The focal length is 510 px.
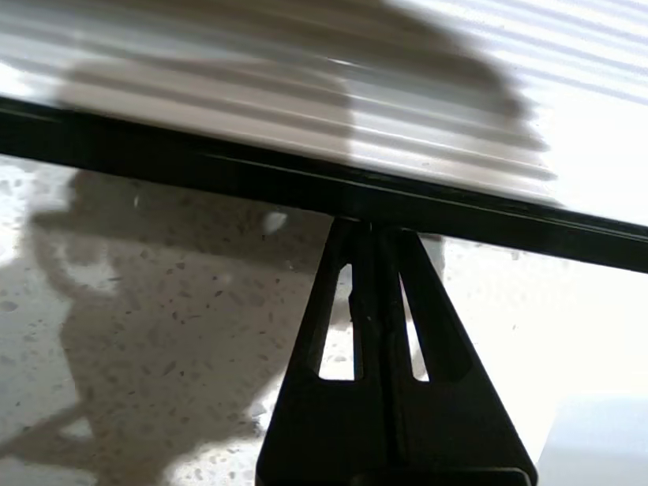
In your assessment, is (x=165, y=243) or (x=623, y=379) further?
(x=623, y=379)

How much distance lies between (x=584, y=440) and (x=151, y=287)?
18.2cm

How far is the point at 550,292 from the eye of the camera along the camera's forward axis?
0.179 metres

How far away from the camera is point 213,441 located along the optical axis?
18.5 centimetres

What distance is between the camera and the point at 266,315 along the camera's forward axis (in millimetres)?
173

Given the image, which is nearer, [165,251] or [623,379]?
[165,251]

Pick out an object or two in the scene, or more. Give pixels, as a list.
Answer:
- white lid (612, 76)

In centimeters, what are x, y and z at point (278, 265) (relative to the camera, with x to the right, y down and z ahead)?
(-1.5, 0.8, 16.9)

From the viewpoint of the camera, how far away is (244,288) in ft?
0.556

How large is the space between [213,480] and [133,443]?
0.109 ft

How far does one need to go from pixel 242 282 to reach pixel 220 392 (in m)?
0.043

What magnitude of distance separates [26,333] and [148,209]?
59 millimetres

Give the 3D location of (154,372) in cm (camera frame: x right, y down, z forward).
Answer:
(-5.8, 4.5, 17.4)

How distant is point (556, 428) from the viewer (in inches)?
8.01

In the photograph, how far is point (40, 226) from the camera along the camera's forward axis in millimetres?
155

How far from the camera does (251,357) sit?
0.177 m

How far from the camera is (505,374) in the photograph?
19.0 centimetres

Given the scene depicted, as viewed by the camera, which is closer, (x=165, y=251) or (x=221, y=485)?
(x=165, y=251)
